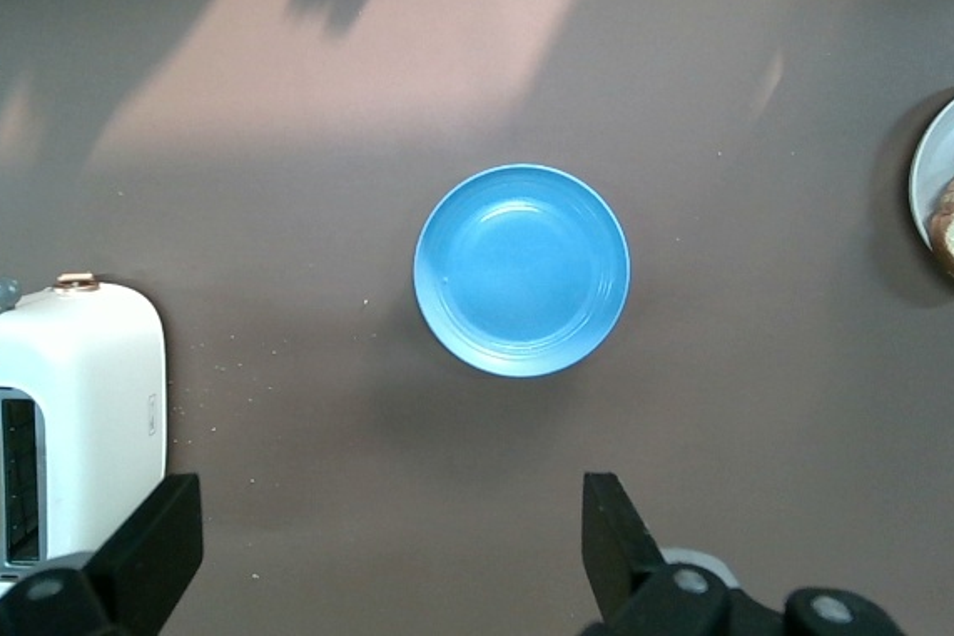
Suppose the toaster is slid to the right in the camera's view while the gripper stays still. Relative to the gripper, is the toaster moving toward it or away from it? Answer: Toward it
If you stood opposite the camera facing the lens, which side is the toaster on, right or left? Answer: Right
